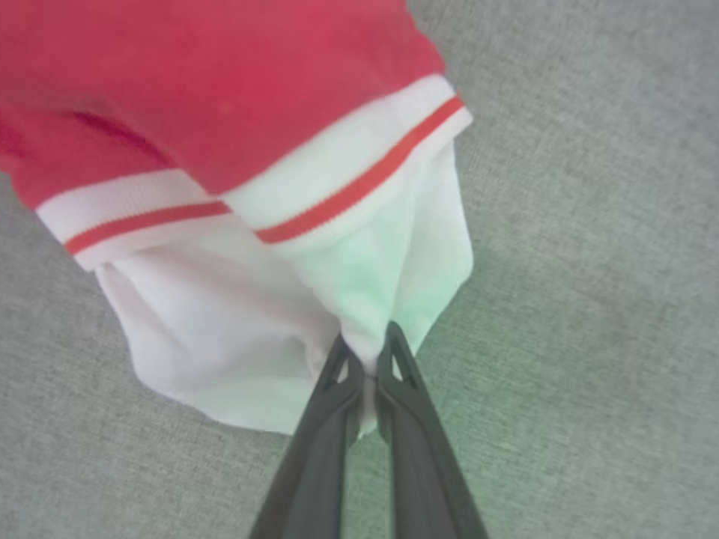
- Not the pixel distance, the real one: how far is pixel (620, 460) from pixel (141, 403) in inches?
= 6.0
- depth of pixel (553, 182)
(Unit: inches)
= 4.5
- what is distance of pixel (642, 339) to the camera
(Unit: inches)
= 4.7
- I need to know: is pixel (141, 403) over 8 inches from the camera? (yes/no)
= No.
